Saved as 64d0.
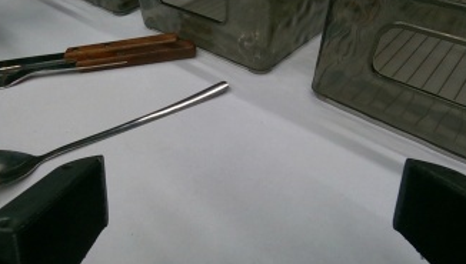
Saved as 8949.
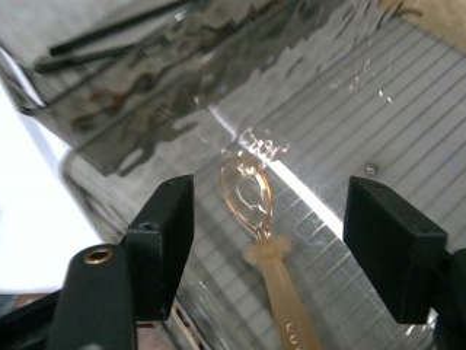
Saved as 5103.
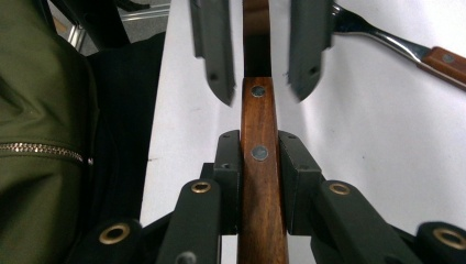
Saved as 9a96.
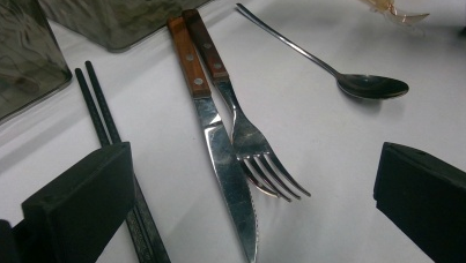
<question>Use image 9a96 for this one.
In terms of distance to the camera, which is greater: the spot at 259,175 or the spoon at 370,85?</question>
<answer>The spoon at 370,85</answer>
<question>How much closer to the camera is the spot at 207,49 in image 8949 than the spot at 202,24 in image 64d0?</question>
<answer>6.4 cm</answer>
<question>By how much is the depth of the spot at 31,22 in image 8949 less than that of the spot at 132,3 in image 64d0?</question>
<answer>7.4 cm</answer>
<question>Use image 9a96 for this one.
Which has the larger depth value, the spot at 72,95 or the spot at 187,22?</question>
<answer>The spot at 187,22</answer>
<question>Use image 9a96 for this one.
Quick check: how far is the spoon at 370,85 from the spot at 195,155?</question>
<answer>Approximately 14.2 cm</answer>
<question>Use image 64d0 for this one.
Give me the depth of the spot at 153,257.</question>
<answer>Approximately 14.0 cm</answer>
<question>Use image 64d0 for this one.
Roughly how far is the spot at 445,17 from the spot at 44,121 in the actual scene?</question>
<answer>Approximately 24.0 cm</answer>
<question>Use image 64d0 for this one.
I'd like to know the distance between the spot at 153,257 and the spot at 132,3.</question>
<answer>Approximately 28.3 cm</answer>
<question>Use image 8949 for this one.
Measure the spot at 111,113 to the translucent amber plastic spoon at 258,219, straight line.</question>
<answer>Approximately 10.2 cm</answer>
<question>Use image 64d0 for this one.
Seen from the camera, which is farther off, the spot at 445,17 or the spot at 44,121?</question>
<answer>The spot at 44,121</answer>
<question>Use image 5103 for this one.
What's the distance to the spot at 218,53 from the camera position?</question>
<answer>Approximately 8.8 cm</answer>
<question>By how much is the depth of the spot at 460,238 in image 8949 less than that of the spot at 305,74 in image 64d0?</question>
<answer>7.5 cm</answer>
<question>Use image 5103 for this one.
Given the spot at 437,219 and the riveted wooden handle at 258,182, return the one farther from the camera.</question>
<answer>The spot at 437,219</answer>
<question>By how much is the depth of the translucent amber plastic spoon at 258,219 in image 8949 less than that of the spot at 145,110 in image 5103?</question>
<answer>5.2 cm</answer>
